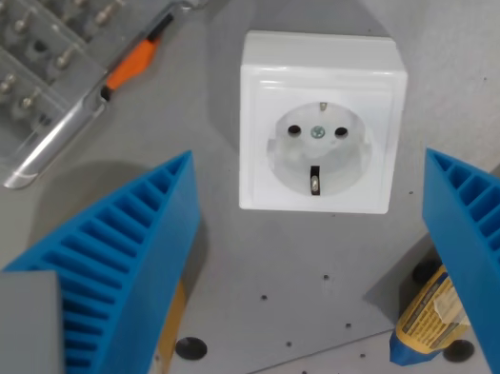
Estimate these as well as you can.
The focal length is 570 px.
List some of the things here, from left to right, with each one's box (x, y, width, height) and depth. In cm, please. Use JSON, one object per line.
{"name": "white power socket", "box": [240, 31, 168, 182], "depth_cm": 22.8}
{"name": "yellow object", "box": [396, 265, 73, 89], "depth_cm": 28.7}

